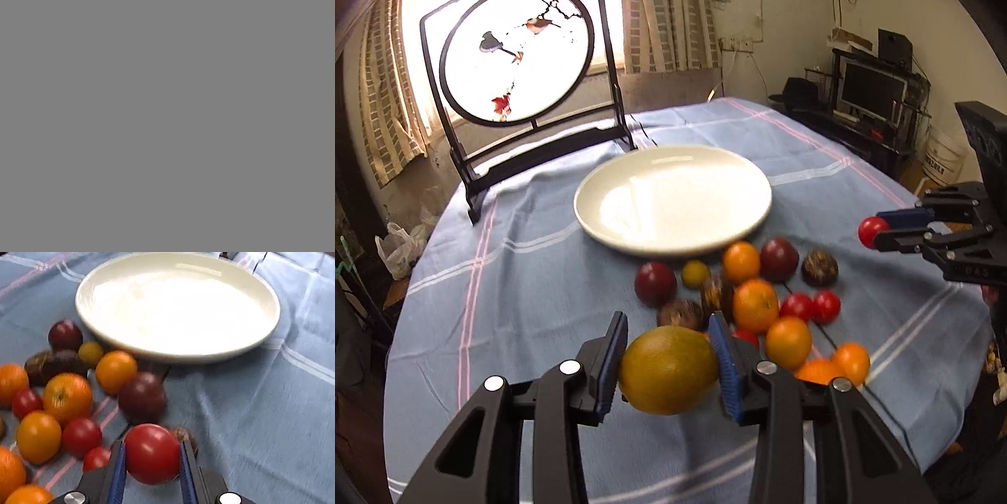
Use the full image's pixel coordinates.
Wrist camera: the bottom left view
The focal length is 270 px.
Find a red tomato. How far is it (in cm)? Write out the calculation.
Location: (152, 454)
Endpoints: (149, 423), (155, 485)
Size in pixels = sqrt((155 - 149)^2 + (485 - 423)^2) = 62 px
Physical size ≈ 2.7 cm
Depth = focal length * physical size / size in pixels = 270 * 2.7 / 62 = 11.8 cm
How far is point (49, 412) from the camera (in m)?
0.209
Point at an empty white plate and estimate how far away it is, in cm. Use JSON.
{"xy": [177, 306], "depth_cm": 34.5}
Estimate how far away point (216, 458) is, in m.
0.192
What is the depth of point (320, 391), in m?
0.250
